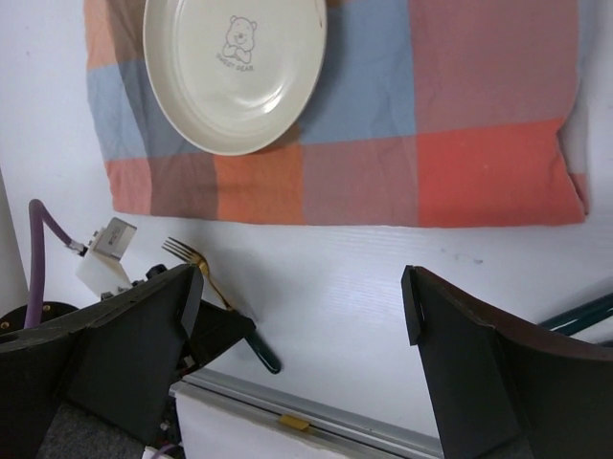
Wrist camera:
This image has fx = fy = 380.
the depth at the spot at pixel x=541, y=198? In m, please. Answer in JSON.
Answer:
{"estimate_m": 0.245}
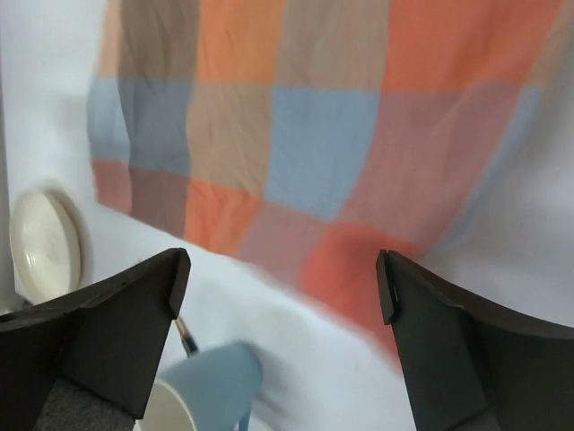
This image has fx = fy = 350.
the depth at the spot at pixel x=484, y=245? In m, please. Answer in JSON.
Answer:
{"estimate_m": 0.241}
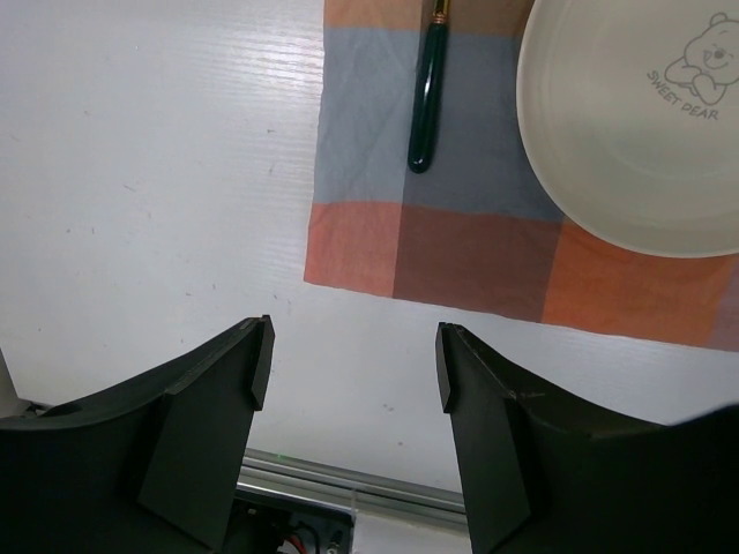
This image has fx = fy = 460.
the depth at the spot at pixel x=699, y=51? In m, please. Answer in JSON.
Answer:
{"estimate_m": 0.231}
